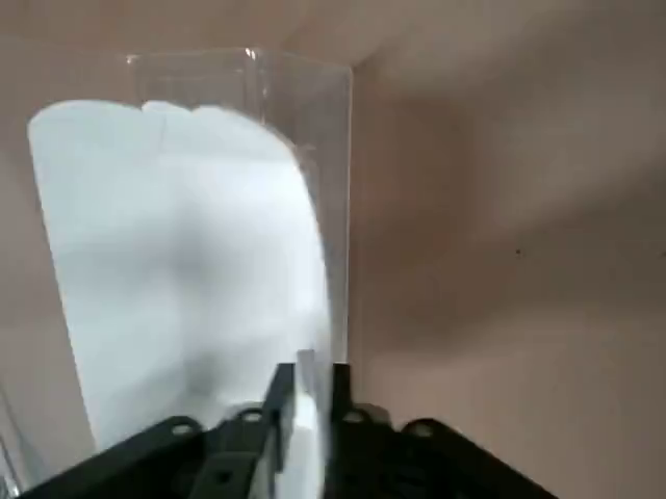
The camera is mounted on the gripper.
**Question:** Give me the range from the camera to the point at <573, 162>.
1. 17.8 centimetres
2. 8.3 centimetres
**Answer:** 1

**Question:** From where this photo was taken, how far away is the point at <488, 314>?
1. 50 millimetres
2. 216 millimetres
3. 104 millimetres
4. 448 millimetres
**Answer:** 2

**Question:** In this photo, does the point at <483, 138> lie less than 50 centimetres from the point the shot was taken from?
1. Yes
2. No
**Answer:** 1

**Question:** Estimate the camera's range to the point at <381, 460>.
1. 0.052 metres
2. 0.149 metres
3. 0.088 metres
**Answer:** 3

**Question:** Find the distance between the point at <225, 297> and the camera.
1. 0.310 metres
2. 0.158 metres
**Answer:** 2

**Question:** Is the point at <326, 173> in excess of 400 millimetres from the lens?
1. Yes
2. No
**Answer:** 2

